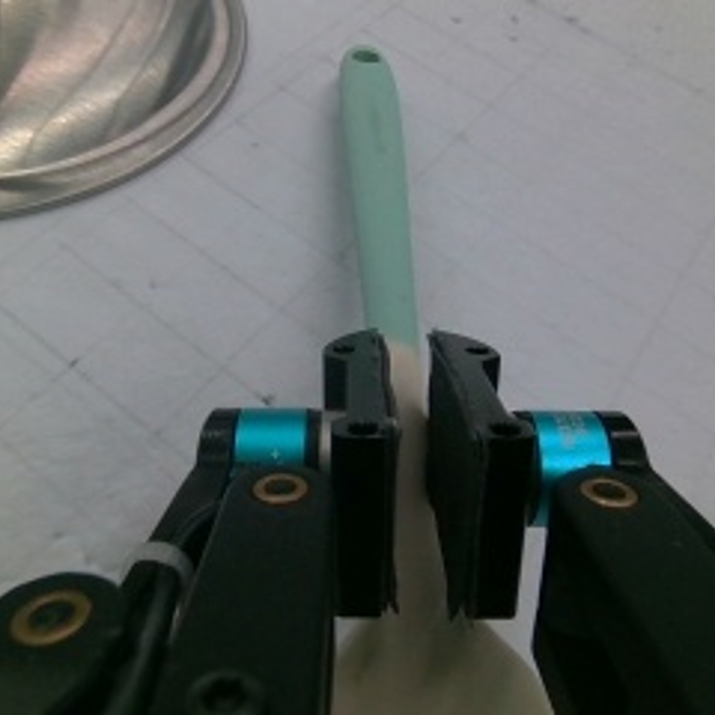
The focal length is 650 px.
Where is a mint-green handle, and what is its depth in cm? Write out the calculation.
Location: (382, 195)
Edges: (352, 200), (406, 195)
Size in pixels = sqrt((406 - 352)^2 + (200 - 195)^2) = 54 px
Physical size: about 1.2 cm
Depth = focal length * physical size / size in pixels = 650 * 1.2 / 54 = 14.4 cm
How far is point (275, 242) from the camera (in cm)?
15.5
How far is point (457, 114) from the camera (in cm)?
18.8
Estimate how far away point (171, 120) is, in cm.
16.6
